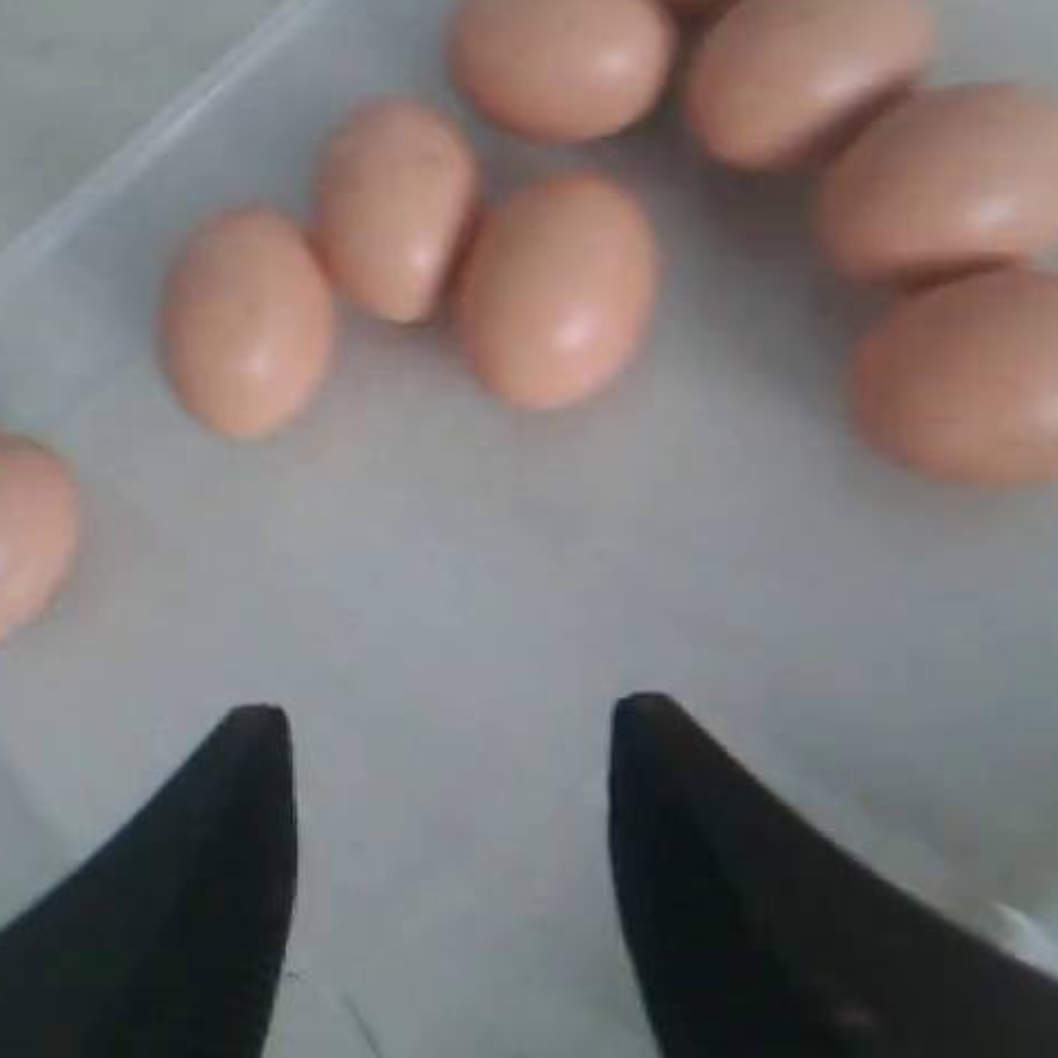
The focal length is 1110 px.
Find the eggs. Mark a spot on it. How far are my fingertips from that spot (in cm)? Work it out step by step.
Where the fingertips would meet: at (450, 786), depth ≈ 12.0 cm
Eggs: at (552, 289), depth ≈ 24.1 cm
Forward = object depth - fingertip depth = 24.1 - 12.0 = 12.1 cm
Right of the fingertips ≈ 2.4 cm
Down from the fingertips ≈ -7.4 cm
Total distance = √(forward² + right² + down²) = √(12.1² + 2.4² + (-7.4)²) = 14.4 cm
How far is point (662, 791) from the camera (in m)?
0.096
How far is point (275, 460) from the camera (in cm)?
29.2
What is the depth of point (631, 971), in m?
0.241
